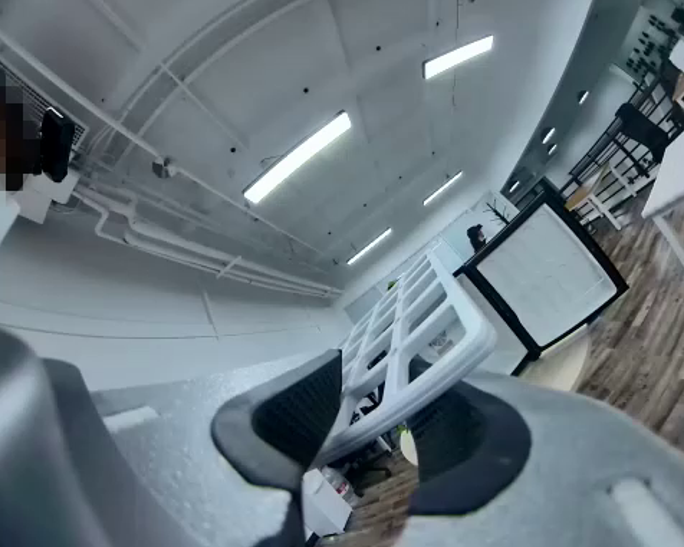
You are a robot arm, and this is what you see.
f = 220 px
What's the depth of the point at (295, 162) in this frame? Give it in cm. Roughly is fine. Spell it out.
one hundred eighty-one centimetres

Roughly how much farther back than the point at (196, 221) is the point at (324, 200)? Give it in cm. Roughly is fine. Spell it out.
one hundred fifty-five centimetres

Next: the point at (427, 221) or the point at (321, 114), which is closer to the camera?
the point at (321, 114)

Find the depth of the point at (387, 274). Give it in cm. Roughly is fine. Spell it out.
five hundred forty-five centimetres

